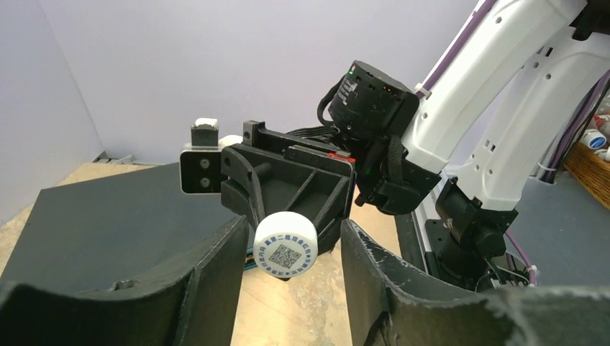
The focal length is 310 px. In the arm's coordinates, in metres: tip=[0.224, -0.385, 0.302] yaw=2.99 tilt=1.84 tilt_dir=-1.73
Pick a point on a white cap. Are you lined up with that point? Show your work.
White cap: pixel (285, 249)
Going straight down, the gripper lands at: (293, 225)
Offset right in the image ≈ -0.003 m
Offset up in the image ≈ -0.013 m
Image right, in the arm's axes = (cos(yaw), sin(yaw)) = (cos(2.99), sin(2.99)) = (-0.989, 0.151)
Image up, in the arm's axes = (-sin(yaw), cos(yaw)) = (-0.151, -0.989)
Move = offset right × image right + offset up × image up = -0.003 × (-0.989, 0.151) + (-0.013) × (-0.151, -0.989) = (0.005, 0.012) m
New position = tip + move = (0.224, -0.385) + (0.005, 0.012) = (0.229, -0.373) m
Length of the move = √(0.005² + 0.012²) = 0.013 m
Lined up (within 0.02 m)? 0.013 < 0.02, so yes
